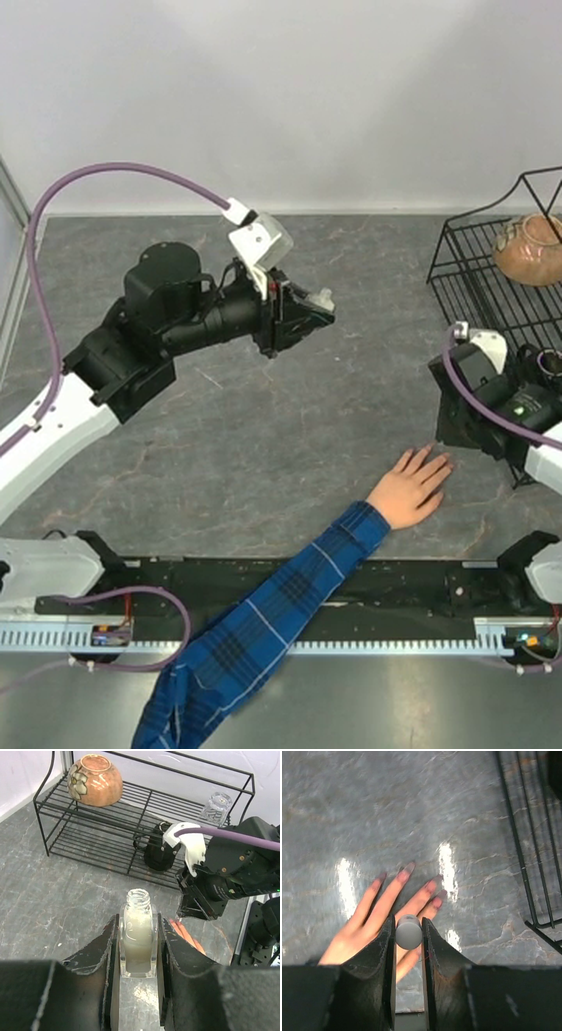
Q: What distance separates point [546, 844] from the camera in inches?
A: 9
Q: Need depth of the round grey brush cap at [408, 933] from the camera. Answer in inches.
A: 5
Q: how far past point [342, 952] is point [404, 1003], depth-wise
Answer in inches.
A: 2
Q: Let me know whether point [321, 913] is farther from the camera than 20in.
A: no
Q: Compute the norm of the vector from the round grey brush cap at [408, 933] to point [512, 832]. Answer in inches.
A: 7
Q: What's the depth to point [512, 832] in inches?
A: 9
